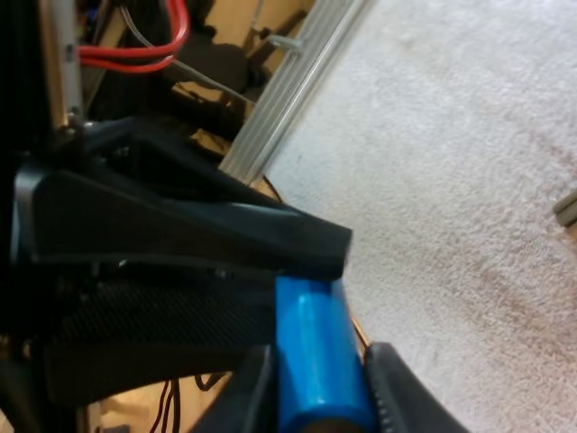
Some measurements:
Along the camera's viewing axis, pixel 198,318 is 0.150 m out.
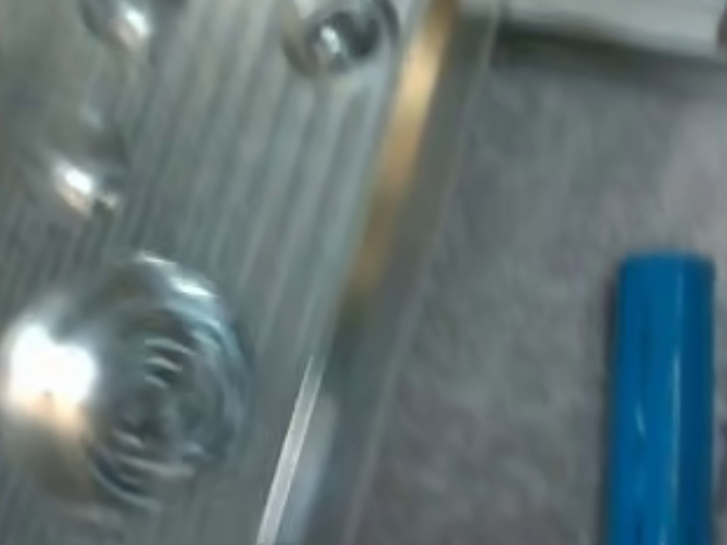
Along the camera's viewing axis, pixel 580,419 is 0.250 m out.
